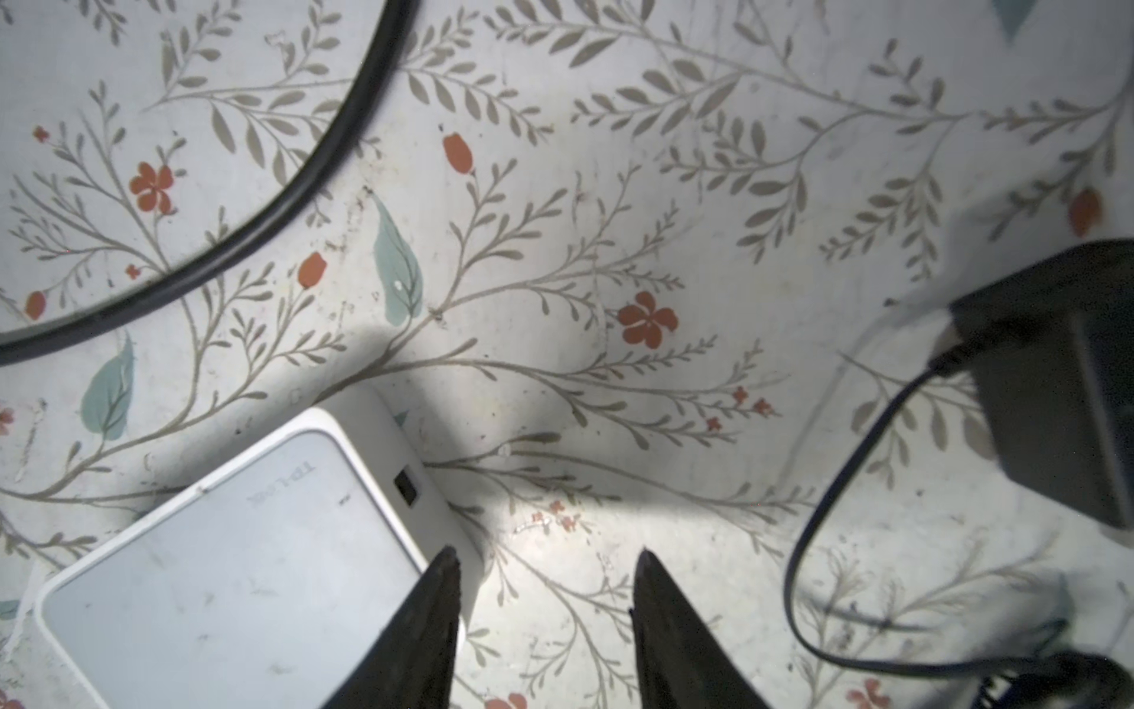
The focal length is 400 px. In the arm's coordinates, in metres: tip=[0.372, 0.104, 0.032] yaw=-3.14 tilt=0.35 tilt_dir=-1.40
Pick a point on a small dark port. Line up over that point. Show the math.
Small dark port: at (403, 481)
Going straight down, the gripper lands at: (547, 518)
Error right in the image: about -0.037 m
Error up in the image: about 0.015 m
Image right, in the arm's axes = (cos(yaw), sin(yaw)) = (cos(-3.14), sin(-3.14)) = (-1.000, -0.002)
Image up, in the arm's axes = (-sin(yaw), cos(yaw)) = (0.002, -1.000)
Move = error right * image right + error up * image up = -0.037 * (-1.000, -0.002) + 0.015 * (0.002, -1.000) = (0.037, -0.015) m
Goal = tip + move = (0.372, 0.104) + (0.037, -0.015) = (0.409, 0.089) m
Length of the move = sqrt(0.037^2 + (-0.015)^2) = 0.040 m
Lined up already (within 0.02 m)? 0.040 >= 0.02, so no
